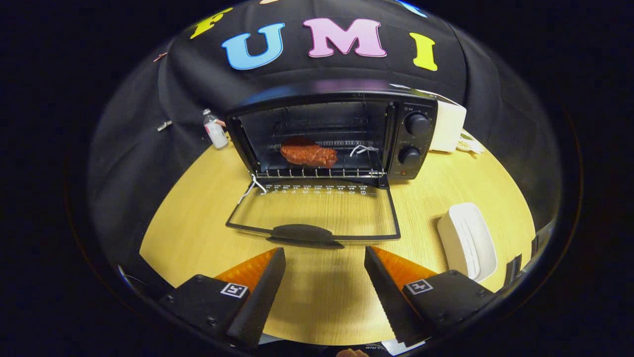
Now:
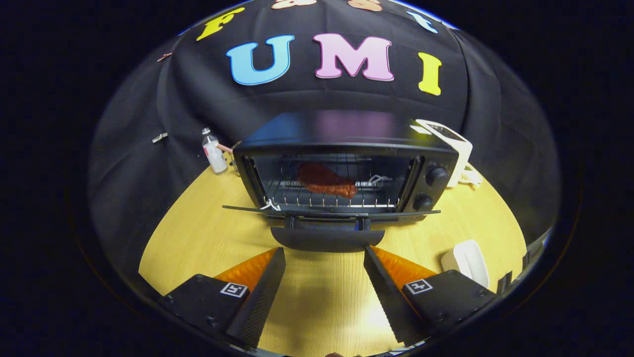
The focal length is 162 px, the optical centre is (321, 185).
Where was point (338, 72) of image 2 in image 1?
[330, 51]
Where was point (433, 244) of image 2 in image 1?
[427, 205]
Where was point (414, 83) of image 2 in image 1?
[408, 59]
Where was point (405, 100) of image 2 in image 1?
[401, 74]
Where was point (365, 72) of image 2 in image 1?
[357, 50]
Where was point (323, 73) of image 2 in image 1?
[316, 52]
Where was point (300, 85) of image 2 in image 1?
[295, 65]
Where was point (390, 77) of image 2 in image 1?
[383, 53]
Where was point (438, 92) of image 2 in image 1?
[434, 68]
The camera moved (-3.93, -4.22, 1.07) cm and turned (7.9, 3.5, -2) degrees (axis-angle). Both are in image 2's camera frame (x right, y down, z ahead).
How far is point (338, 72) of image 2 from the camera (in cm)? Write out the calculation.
Same point in image 1: (330, 51)
Lens distortion: too large to triangulate
Depth by eye ≈ 54.6 cm
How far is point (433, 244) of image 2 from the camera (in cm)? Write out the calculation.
Same point in image 1: (427, 205)
Lens distortion: too large to triangulate
Depth by eye ≈ 22.9 cm
